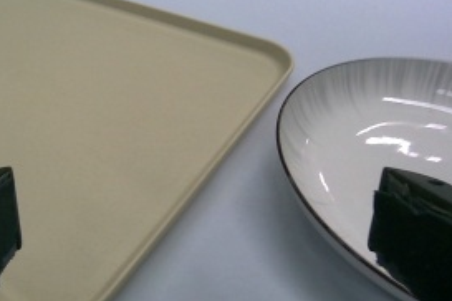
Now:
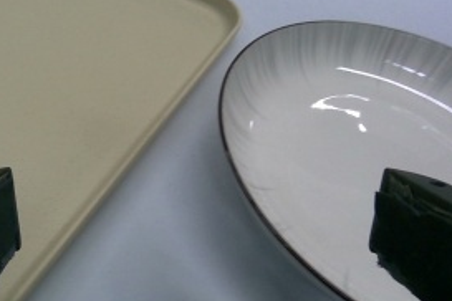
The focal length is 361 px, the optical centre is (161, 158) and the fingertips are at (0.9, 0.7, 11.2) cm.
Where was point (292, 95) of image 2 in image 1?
[345, 125]
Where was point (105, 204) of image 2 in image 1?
[181, 217]
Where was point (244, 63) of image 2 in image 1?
[297, 98]
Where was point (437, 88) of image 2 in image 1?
out of view
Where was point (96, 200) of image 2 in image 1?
[175, 213]
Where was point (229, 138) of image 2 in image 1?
[287, 160]
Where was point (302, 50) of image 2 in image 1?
[351, 85]
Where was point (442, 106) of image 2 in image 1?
out of view
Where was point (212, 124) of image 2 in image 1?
[272, 150]
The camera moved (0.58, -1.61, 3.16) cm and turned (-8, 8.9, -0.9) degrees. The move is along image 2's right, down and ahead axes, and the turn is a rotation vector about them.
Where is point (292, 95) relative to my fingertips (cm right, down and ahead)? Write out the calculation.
Match in image 1: (345, 125)
Lens distortion: small
Without the rotation = (345, 125) rotated by (8, -8.9, 0.9) degrees = (283, 79)
Disparity in y = 79 - 95 = -16 px
Pixels from centre = 79 - 158 = -79 px
Depth = (focal length * move down - pixels from centre * move ahead) / disparity = (361 * (-1.61) - (-79) * 3.16) / (-16) = (-581.21 - (-249.64)) / (-16) = -331.57 / (-16) = 20.7 cm
Right of the camera = (x - centre x) * depth / focal length = (292 - 161) * 20.7 / 361 = 7.5 cm
Down from the camera = (y - centre y) * depth / focal length = (95 - 158) * 20.7 / 361 = -3.6 cm
Offset = (right, down, depth) - fingertips = (7.5, -3.6, 20.7) - (0.9, 0.7, 11.2) = (6.6, -4.3, 9.5) cm
Would the fingertips close on that exact spot? no
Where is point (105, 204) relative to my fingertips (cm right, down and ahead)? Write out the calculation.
Match in image 1: (181, 217)
Lens distortion: small
Without the rotation = (181, 217) rotated by (8, -8.9, 0.9) degrees = (124, 166)
Disparity in y = 166 - 204 = -38 px
Pixels from centre = 166 - 158 = 8 px
Depth = (focal length * move down - pixels from centre * move ahead) / disparity = (361 * (-1.61) - 8 * 3.16) / (-38) = (-581.21 - 25.28) / (-38) = -606.49 / (-38) = 16.0 cm
Right of the camera = (x - centre x) * depth / focal length = (105 - 161) * 16.0 / 361 = -2.5 cm
Down from the camera = (y - centre y) * depth / focal length = (204 - 158) * 16.0 / 361 = 2.0 cm
Offset = (right, down, depth) - fingertips = (-2.5, 2.0, 16.0) - (0.9, 0.7, 11.2) = (-3.4, 1.3, 4.8) cm
Would the fingertips close on that exact spot? no
